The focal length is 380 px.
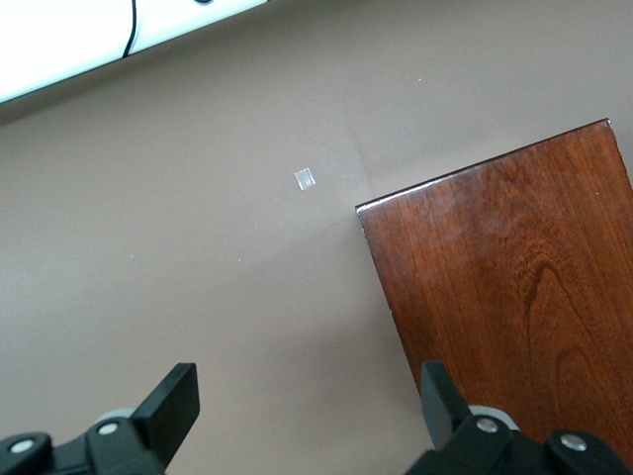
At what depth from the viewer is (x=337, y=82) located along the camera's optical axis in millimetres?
594

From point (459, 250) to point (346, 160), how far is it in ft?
0.895

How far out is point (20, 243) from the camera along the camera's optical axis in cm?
65.3

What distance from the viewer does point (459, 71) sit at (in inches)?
22.69

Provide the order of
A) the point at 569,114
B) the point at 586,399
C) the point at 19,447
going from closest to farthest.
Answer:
the point at 19,447, the point at 586,399, the point at 569,114

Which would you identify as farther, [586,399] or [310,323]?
[310,323]

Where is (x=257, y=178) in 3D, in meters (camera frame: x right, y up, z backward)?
(-0.099, 0.101, -0.611)

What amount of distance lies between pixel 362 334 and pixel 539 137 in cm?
40.3

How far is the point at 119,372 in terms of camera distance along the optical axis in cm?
64.6

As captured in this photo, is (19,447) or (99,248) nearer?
(19,447)

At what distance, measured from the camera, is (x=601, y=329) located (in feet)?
1.222

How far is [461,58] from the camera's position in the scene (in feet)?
1.888

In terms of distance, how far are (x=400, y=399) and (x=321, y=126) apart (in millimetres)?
447

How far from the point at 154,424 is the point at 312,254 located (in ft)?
1.614

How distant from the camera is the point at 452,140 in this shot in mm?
581

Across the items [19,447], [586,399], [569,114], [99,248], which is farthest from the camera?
[99,248]

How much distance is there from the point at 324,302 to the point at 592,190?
38.1 centimetres

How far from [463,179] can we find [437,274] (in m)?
0.097

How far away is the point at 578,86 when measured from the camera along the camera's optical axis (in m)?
0.562

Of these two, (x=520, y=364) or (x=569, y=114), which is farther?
(x=569, y=114)

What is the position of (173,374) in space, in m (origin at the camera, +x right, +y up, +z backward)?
(-0.053, -0.048, -0.138)

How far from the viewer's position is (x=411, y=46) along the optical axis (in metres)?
0.581

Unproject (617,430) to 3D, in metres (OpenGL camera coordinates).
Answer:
(0.294, -0.186, -0.376)
